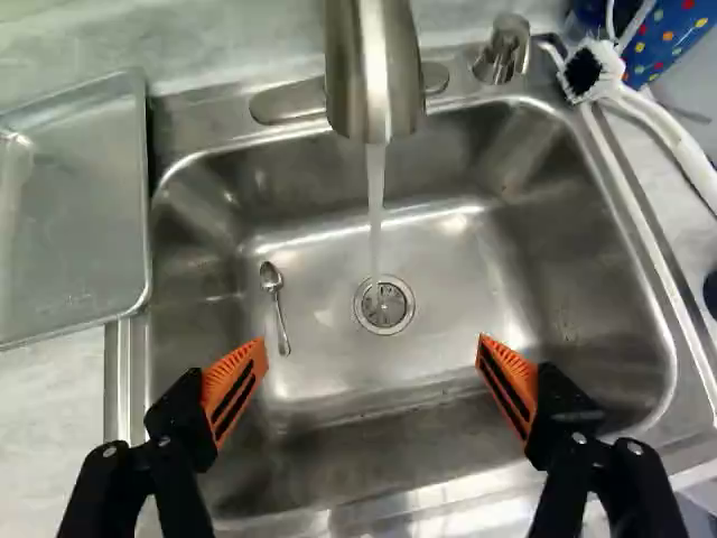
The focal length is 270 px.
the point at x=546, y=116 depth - 348mm.
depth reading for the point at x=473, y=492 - 243mm.
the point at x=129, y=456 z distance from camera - 102mm.
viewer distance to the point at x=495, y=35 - 311mm.
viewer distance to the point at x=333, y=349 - 485mm.
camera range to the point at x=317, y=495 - 273mm.
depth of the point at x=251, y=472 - 341mm.
